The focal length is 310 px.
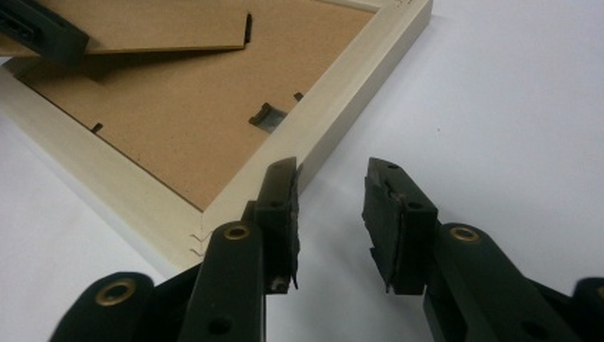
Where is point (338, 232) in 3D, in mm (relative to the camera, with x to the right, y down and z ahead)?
(16, 27, 135)

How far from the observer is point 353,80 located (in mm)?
157

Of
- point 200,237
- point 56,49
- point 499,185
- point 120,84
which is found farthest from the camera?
point 120,84

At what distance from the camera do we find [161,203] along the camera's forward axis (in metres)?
0.122

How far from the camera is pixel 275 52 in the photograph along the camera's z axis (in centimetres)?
19.2

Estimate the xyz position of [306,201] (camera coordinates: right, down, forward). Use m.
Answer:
(0.003, 0.015, 0.146)

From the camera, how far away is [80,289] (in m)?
0.142

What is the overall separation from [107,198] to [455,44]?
201mm

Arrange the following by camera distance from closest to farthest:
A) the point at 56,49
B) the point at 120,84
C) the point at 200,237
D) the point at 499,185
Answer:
the point at 200,237 < the point at 499,185 < the point at 56,49 < the point at 120,84

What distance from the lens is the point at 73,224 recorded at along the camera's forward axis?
163 mm

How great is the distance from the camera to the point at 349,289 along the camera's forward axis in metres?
0.122

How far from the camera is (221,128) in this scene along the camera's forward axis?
16.7 centimetres

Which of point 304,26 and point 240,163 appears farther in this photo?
point 304,26

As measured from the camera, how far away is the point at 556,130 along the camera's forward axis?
0.467 ft

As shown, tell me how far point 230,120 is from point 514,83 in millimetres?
152

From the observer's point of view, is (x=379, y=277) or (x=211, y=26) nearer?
(x=379, y=277)

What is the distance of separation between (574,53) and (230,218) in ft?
0.643

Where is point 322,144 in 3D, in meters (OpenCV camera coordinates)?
(0.009, -0.011, 0.137)

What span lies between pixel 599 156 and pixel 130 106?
0.238 meters

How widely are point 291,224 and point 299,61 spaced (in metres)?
0.133

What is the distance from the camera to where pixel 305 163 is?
12.6cm

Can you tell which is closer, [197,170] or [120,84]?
[197,170]

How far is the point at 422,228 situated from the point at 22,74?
0.280 metres
